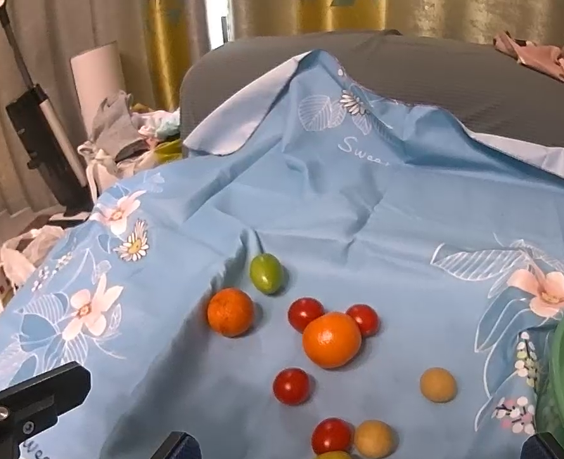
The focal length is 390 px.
How much is the distance from the surface at (563, 96) to the surface at (558, 24)? Report lengths in millimetres. Leave out the unit. 488
I'd like the distance from the camera to the surface at (194, 51). Report lengths in millimetres. Leave out the unit. 1077
How far from the camera would you say the surface at (558, 24) is? Report lengths in millimetres. Leave out the unit. 749
I want to know how far the surface at (114, 372) is from the camera. Report lengths in millimetres. Leave out the unit. 320
How far are the surface at (114, 372) and the surface at (87, 225) from each other? Report lengths in millimetres. Leave out the unit. 270
I'd like the distance from the camera to the surface at (350, 438). Report lengths in millimetres. Leave out the unit. 227
What's the distance from my viewpoint to the surface at (563, 96)? Report lengths in millimetres. Leave out the unit. 502
